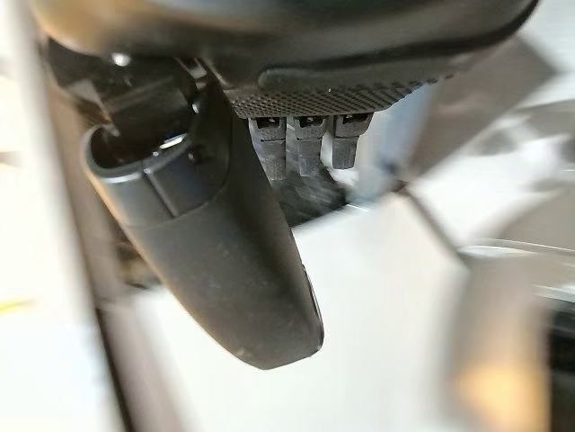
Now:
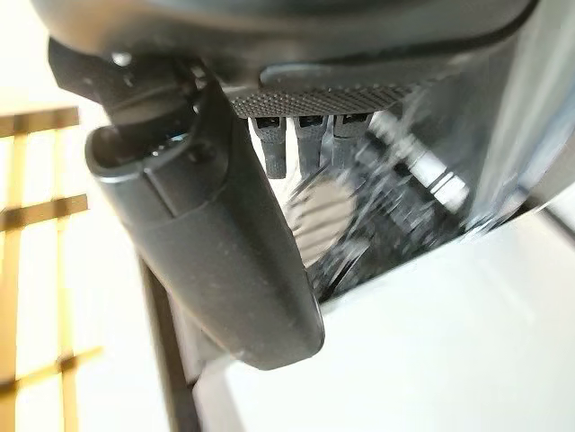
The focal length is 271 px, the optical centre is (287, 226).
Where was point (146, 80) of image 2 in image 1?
on the gripper
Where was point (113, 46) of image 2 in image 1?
on the gripper
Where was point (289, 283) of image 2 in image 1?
on the gripper
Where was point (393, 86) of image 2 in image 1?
on the gripper
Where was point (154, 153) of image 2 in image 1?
on the gripper
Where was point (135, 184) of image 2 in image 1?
on the gripper
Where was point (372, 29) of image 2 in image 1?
on the gripper
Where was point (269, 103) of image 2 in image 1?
on the gripper
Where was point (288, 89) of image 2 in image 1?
on the gripper
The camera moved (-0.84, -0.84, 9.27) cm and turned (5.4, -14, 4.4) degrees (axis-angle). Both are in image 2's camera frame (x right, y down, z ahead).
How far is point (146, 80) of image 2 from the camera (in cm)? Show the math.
In image 1: it moves with the camera, so can't triangulate
Depth ~ 4.7 cm
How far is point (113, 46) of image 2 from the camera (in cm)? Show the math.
In image 1: it moves with the camera, so can't triangulate
Depth ~ 4.4 cm
